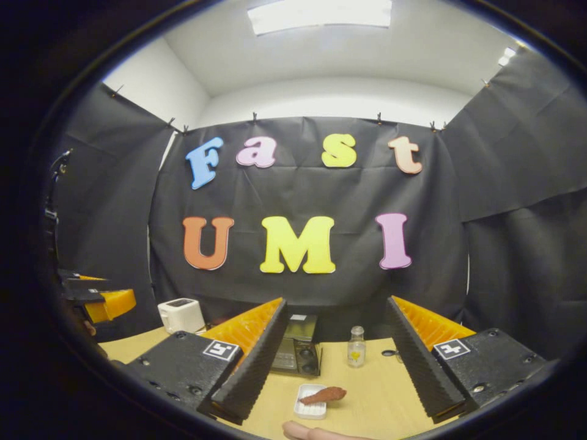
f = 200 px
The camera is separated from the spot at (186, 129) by 101.5 cm.
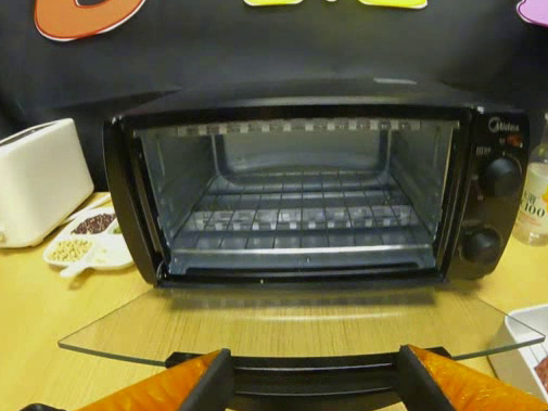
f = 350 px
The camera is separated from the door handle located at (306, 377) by 13.6 cm.
